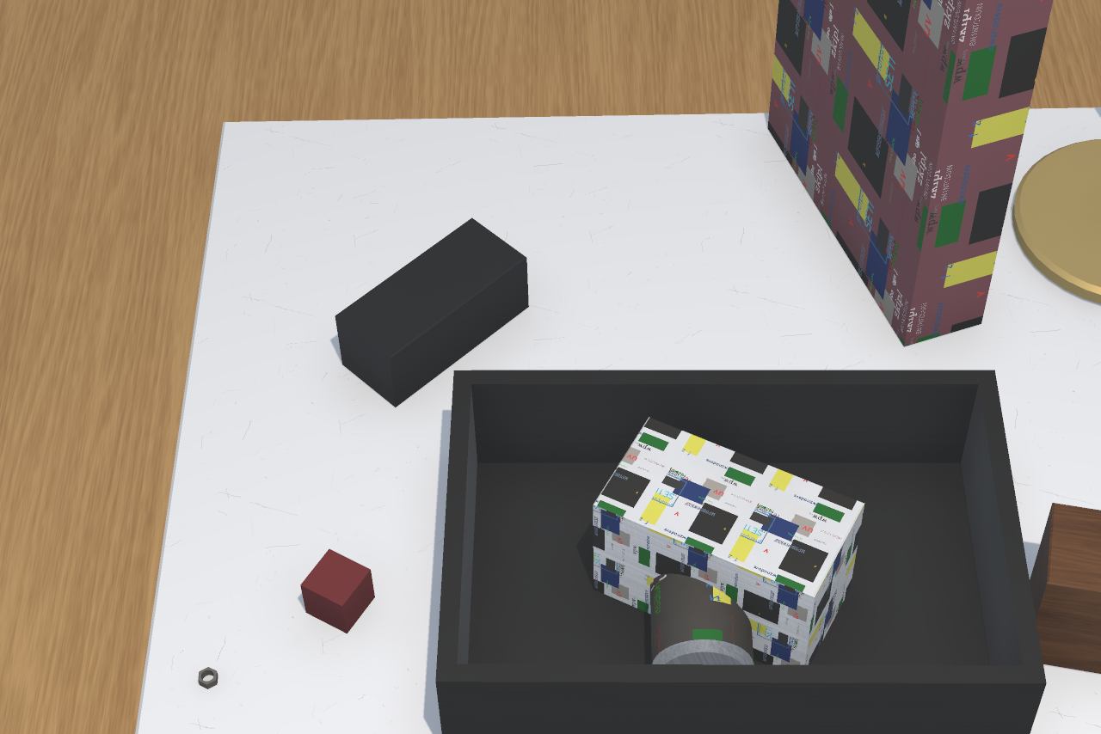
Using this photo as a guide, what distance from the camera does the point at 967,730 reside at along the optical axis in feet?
3.37

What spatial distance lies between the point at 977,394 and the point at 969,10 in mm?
217

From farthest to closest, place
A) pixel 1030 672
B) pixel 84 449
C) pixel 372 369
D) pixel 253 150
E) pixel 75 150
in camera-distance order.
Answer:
pixel 75 150 > pixel 84 449 > pixel 253 150 > pixel 372 369 > pixel 1030 672

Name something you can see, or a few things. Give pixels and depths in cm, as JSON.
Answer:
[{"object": "block", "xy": [337, 590], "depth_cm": 108.9}, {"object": "box", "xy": [433, 311], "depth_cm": 119.1}]

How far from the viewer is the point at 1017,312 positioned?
124.4 cm

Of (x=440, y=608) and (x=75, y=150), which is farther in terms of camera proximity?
(x=75, y=150)

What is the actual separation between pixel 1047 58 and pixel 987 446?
1.67 meters

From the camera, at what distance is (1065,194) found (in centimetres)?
128.8

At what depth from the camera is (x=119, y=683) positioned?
6.755 ft

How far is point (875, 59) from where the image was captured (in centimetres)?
114.9

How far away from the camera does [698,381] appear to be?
1117 millimetres

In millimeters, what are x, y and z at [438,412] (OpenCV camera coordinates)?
(-67, 27, 1202)

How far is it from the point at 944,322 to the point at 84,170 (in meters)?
1.57

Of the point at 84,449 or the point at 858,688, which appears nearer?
the point at 858,688

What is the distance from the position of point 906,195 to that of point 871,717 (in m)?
0.31

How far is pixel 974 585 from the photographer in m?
1.11

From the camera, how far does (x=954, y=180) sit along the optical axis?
1.12m

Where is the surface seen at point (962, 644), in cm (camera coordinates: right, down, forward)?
(22.2, 15.0, 108.9)
